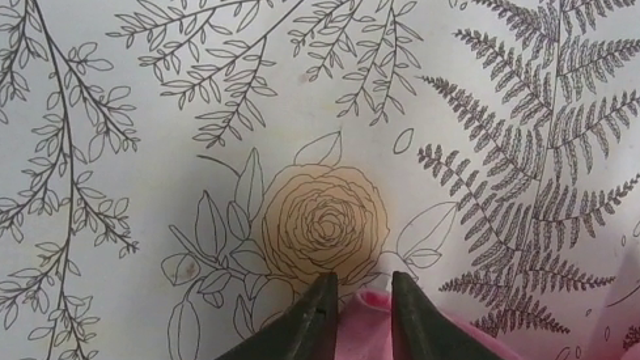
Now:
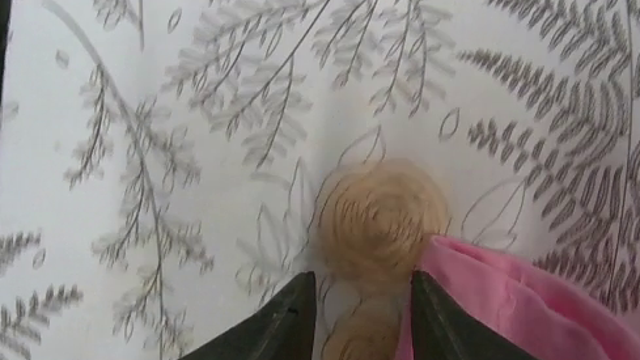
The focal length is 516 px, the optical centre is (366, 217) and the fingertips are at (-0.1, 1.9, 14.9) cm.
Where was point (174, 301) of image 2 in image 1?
[79, 286]
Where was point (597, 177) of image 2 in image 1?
[511, 211]
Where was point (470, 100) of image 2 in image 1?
[424, 122]
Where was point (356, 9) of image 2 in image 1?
[338, 7]
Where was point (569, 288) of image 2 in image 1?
[476, 307]
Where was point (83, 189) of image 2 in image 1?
out of view
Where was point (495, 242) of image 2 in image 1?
[423, 258]
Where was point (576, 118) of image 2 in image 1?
[505, 157]
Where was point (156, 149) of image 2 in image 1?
[86, 105]
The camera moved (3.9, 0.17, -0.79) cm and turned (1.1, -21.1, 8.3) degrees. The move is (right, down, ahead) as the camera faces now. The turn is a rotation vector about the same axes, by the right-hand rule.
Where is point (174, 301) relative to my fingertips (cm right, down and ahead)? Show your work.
Same point in image 1: (79, 286)
Lens distortion: small
With the camera's turn undone = (79, 286) rotated by (-1.1, 21.1, -8.3) degrees = (304, 311)
Parallax in x = 304 - 174 = 130 px
Pixels from centre = 304 - 366 = -62 px
Depth = (focal length * move right - pixels from centre * move ahead) / parallax = (516 * 3.9 - (-62) * (-0.79)) / 130 = (2012.4 - 48.98) / 130 = 1963.42 / 130 = 15.1 cm
Right of the camera = (x - centre x) * depth / focal length = (174 - 366) * 15.1 / 516 = -5.6 cm
Down from the camera = (y - centre y) * depth / focal length = (301 - 217) * 15.1 / 516 = 2.5 cm
Offset = (right, down, depth) - fingertips = (-5.6, 2.5, 15.1) - (-0.1, 1.9, 14.9) = (-5.5, 0.6, 0.2) cm
Between the fingers? no
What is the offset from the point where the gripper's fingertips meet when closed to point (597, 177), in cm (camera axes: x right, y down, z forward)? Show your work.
Same point in image 1: (511, 211)
Lens distortion: small
With the camera's turn undone = (511, 211) rotated by (-1.1, 21.1, -8.3) degrees = (749, 180)
Parallax in x = 749 - 597 = 152 px
Pixels from centre = 749 - 366 = 383 px
Depth = (focal length * move right - pixels from centre * move ahead) / parallax = (516 * 3.9 - 383 * (-0.79)) / 152 = (2012.4 - (-302.57)) / 152 = 2314.97 / 152 = 15.2 cm
Right of the camera = (x - centre x) * depth / focal length = (597 - 366) * 15.2 / 516 = 6.8 cm
Down from the camera = (y - centre y) * depth / focal length = (177 - 217) * 15.2 / 516 = -1.2 cm
Offset = (right, down, depth) - fingertips = (6.8, -1.2, 15.2) - (-0.1, 1.9, 14.9) = (6.9, -3.1, 0.3) cm
Between the fingers? no
